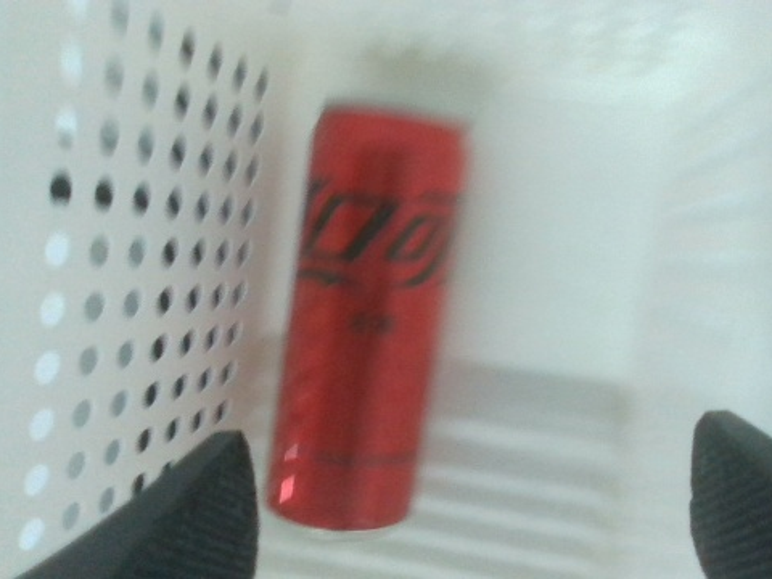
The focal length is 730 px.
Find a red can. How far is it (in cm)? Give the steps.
Position in the image: (370, 306)
Edges: (340, 529), (395, 113)
Size in pixels = sqrt((395 - 340)**2 + (529 - 113)**2) = 420 px
Actual size ~ 13.6 cm
Depth = focal length * actual size / size in pixels = 730 * 13.6 / 420 = 23.6 cm
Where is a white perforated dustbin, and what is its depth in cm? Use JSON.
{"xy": [119, 242], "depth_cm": 21.2}
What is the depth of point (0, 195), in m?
0.17
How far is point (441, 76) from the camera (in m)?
0.29
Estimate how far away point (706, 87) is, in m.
0.28
